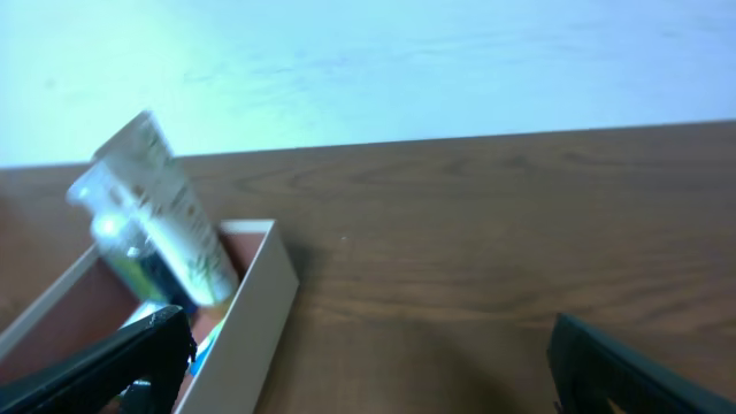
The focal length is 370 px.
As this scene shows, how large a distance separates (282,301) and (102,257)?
0.633ft

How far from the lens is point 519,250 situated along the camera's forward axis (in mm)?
402

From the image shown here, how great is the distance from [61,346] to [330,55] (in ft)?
1.539

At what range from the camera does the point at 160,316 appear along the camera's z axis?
0.277ft

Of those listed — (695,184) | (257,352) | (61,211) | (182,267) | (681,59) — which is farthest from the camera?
(61,211)

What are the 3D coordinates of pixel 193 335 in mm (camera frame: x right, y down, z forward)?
(-175, 133, 380)

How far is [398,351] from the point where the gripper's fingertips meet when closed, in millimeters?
258

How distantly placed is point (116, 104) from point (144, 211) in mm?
502

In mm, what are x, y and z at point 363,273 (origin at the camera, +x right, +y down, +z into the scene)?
(-1, 75, 413)

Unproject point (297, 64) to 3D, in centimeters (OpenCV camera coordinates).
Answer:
(-10.2, -21.4, 56.8)

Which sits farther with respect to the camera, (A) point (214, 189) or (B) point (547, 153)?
(A) point (214, 189)

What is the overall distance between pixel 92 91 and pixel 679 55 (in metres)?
0.912

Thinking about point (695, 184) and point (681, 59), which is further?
point (681, 59)

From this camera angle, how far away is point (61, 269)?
50.4cm

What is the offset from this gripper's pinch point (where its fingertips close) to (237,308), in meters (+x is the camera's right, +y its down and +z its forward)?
(-0.099, 0.046, 0.195)

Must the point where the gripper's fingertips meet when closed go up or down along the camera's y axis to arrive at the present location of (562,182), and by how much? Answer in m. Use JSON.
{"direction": "up", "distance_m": 0.065}

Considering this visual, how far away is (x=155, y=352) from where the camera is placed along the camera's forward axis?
0.267ft

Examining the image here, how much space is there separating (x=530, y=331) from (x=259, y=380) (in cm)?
23.9

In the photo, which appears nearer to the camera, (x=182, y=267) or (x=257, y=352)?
(x=257, y=352)

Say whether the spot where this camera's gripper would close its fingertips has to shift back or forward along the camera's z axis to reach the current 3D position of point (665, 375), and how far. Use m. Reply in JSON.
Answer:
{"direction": "back", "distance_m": 0.031}

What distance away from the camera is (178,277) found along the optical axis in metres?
0.350

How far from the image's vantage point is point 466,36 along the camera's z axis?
19.78 inches

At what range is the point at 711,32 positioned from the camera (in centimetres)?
45.4

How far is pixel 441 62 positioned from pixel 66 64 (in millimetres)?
633

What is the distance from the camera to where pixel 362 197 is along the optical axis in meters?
0.524

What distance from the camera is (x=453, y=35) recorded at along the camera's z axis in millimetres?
504

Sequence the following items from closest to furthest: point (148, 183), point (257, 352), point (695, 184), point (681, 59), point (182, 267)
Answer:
point (148, 183)
point (257, 352)
point (182, 267)
point (695, 184)
point (681, 59)
